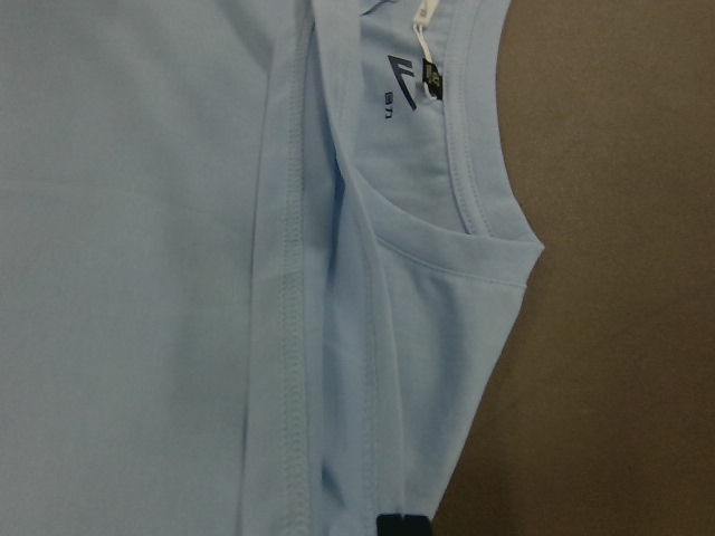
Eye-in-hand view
<question>Depth to point (56, 32), please. In m, please. No need to be exact. Return JSON.</question>
<answer>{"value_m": 0.27}</answer>
<question>If I'm looking through this camera, how far away is point (585, 315)? In m, please. No need to be exact. Return JSON.</question>
<answer>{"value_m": 0.20}</answer>
<question>How far away from the viewer does point (336, 353) sit? In m, please. No need to be exact. Return JSON.</question>
<answer>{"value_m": 0.20}</answer>
<question>how far is it point (336, 353) to point (588, 413)
In m, please. No need to be exact. Return JSON.</question>
<answer>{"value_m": 0.10}</answer>
